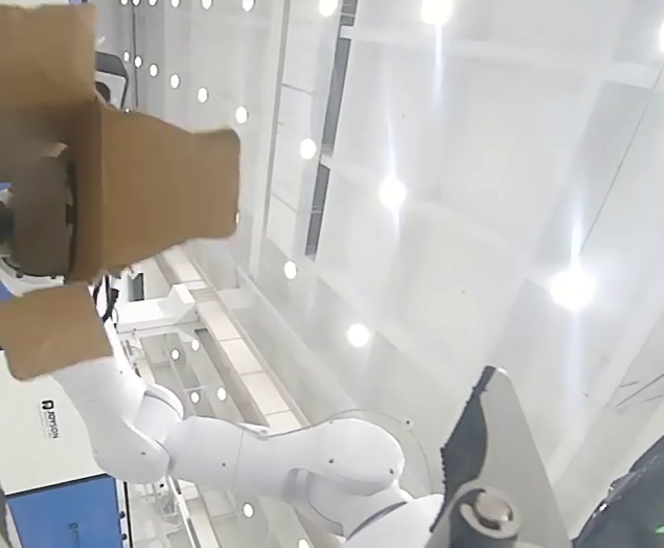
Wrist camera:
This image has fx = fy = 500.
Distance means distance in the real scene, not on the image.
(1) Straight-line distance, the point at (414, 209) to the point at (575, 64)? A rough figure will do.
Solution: About 1.6 m.
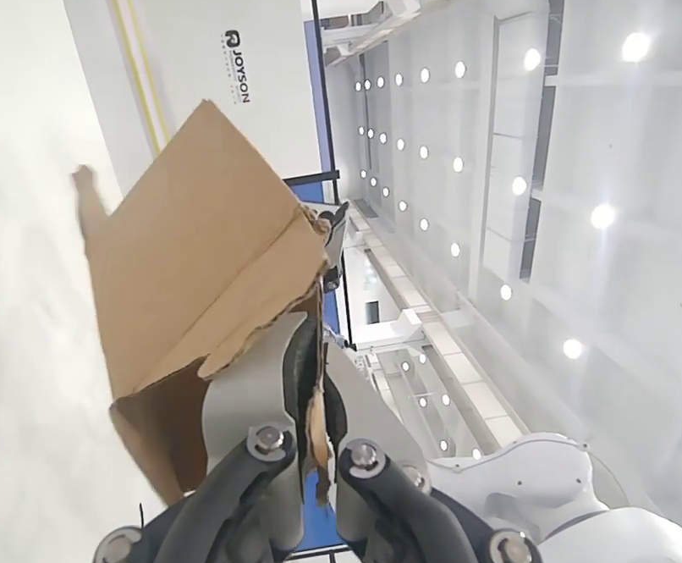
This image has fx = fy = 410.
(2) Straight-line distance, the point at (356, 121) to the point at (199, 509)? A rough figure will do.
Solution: About 8.7 m.
